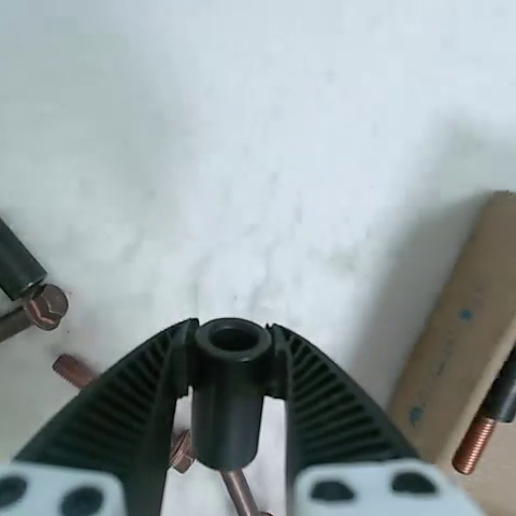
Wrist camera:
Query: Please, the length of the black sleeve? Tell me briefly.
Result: close to 4.1 centimetres
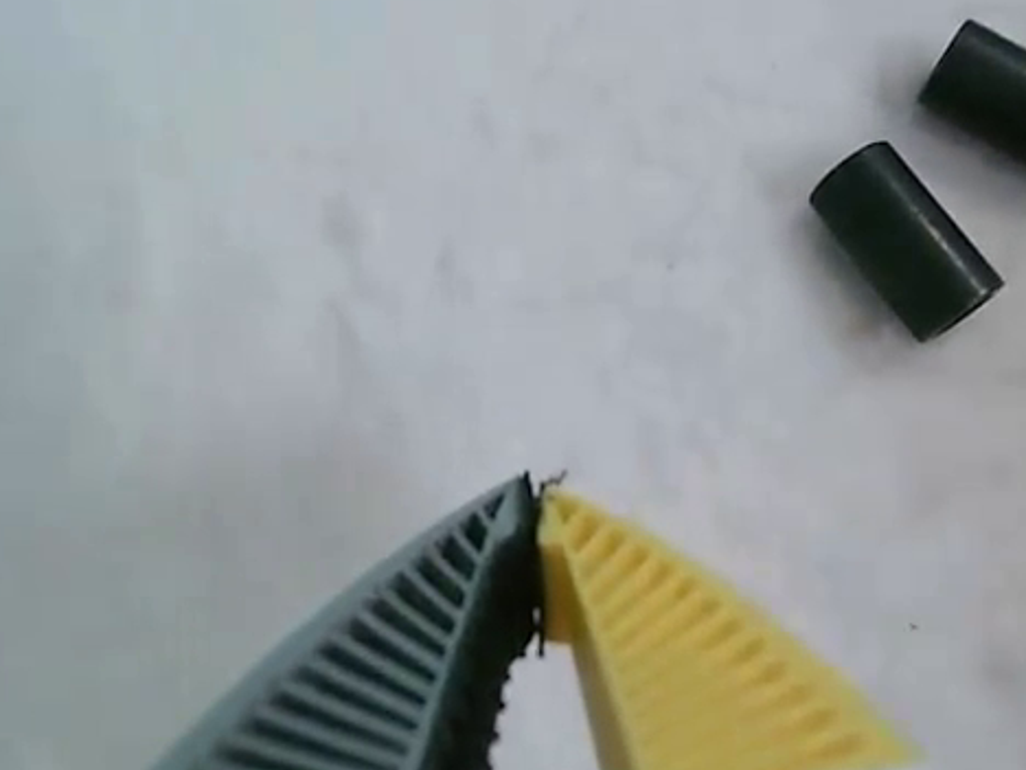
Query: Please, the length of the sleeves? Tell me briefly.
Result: close to 3.6 centimetres
